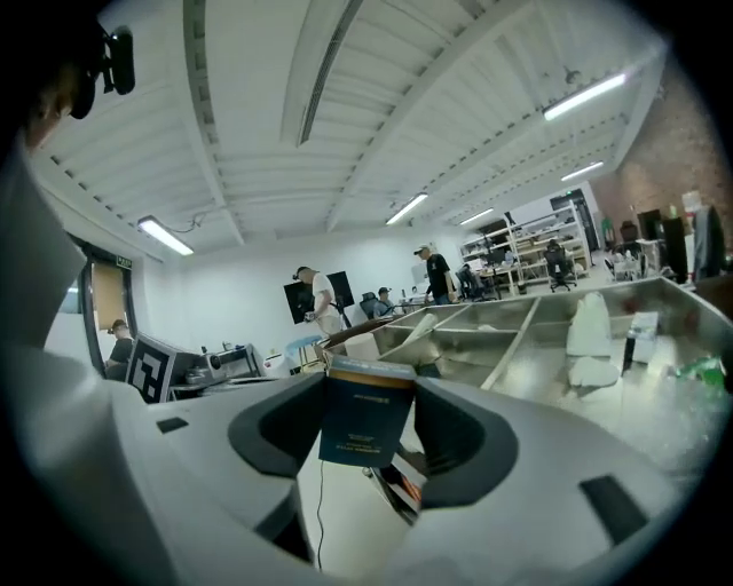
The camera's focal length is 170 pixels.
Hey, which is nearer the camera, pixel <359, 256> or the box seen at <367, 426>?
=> Looks like the box seen at <367, 426>.
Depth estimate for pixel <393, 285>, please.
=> Roughly 4120 millimetres.
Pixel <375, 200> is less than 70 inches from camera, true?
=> Nope.
